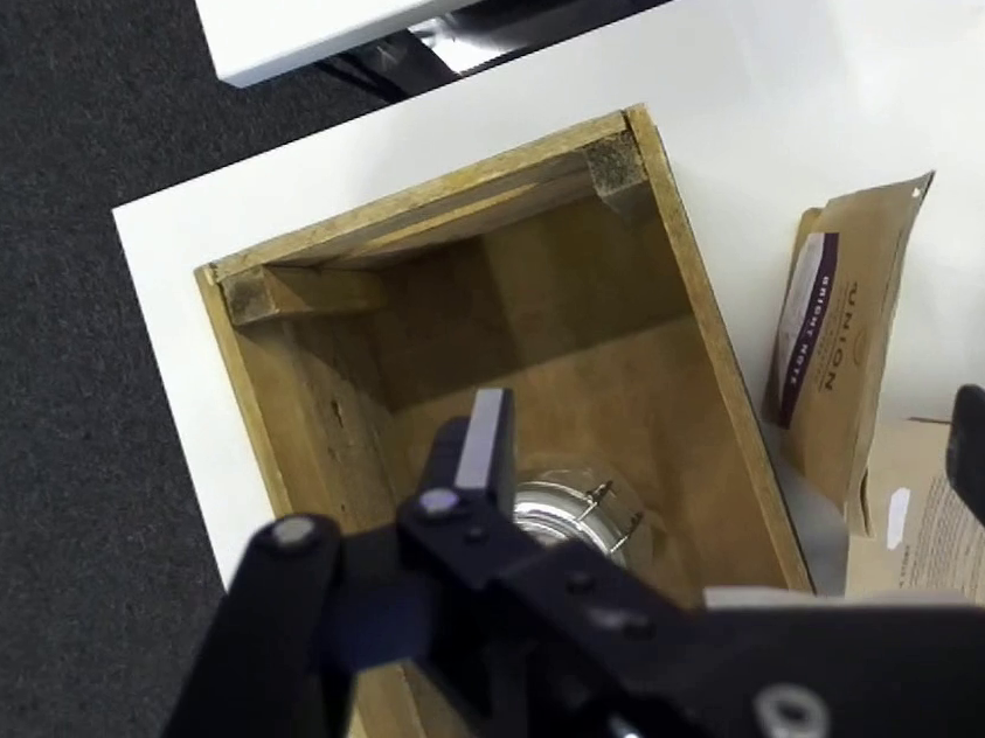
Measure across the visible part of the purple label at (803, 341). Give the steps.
Physical size ≈ 9.5 cm
Edges: (778, 420), (837, 237)
Size in pixels = √((837 − 778)² + (420 − 237)²) = 192 px
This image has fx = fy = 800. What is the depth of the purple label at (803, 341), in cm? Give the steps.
Distance = focal length × physical size ÷ size in pixels = 800 × 9.5 ÷ 192 = 39.6 cm
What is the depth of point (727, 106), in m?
0.463
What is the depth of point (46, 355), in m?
1.403
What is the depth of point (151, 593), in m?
1.383
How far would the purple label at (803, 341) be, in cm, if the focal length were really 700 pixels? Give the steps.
Distance = focal length × physical size ÷ size in pixels = 700 × 9.5 ÷ 192 = 34.6 cm
